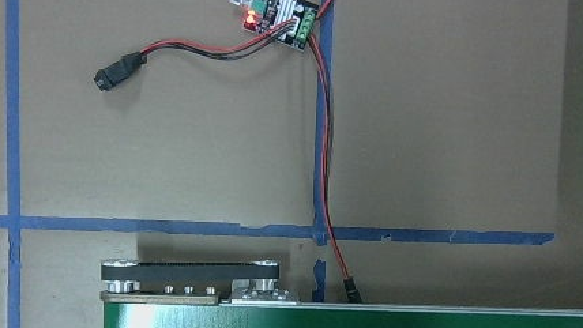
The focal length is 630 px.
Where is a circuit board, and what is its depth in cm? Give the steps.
Location: (273, 7)
Endpoints: (248, 4), (311, 28)
Apparent size = √((311 − 248)² + (28 − 4)²) = 67 px
Physical size ≈ 5.1 cm
Distance from the camera = focal length × physical size ÷ apparent size = 630 × 5.1 ÷ 67 = 48.0 cm
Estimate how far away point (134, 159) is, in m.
0.492
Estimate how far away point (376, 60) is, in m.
0.488
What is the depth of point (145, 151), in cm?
49.2
